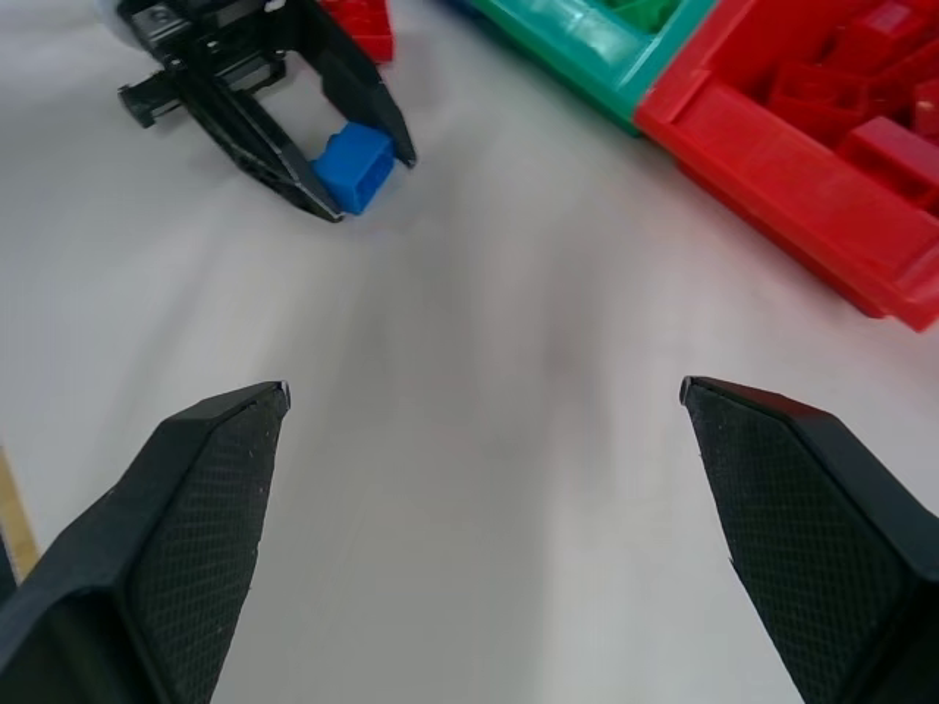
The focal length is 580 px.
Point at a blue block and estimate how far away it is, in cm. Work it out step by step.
Pixel: (354, 167)
Opposite edges: (327, 144), (380, 183)
Apparent size = √((380 - 327)² + (183 - 144)²) = 66 px
Real size ≈ 2.3 cm
Depth = focal length × real size / apparent size = 580 × 2.3 / 66 = 20.2 cm
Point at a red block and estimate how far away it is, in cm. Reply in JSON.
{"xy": [885, 33], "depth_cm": 22.6}
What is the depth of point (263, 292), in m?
0.197
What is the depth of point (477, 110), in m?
0.251
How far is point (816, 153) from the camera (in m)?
0.187
